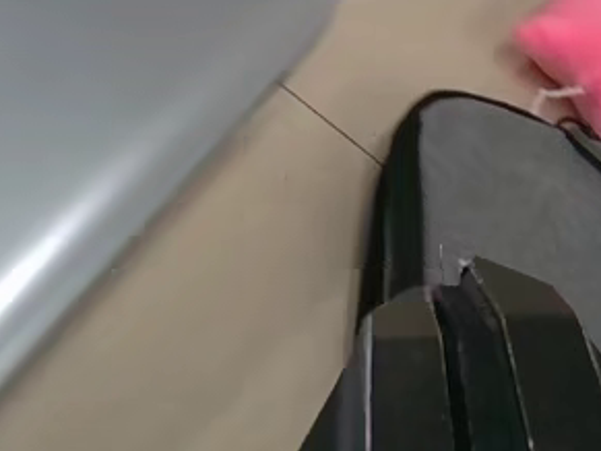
> Where along the depth axis is the spot at 358,191, counting from the camera? No need to be exact. Reply in plain English.
The spot at 358,191 is at a depth of 287 mm.
> Between the spot at 230,170 and the spot at 465,1, what's the distance? No need to be exact. Reply in plain English.
Taking depth into account, the spot at 230,170 and the spot at 465,1 are 185 mm apart.
> How far into the scene is the spot at 193,363, counting from the camera? No need to be exact. Reply in plain English.
The range from the camera to the spot at 193,363 is 223 mm.
> I want to know how far the spot at 523,209 is from the camera. No need to be exact. Reply in plain English.
From the lens, the spot at 523,209 is about 270 mm away.
> Please verify whether the lens is less than 200 mm from the spot at 465,1. Yes or no?
no
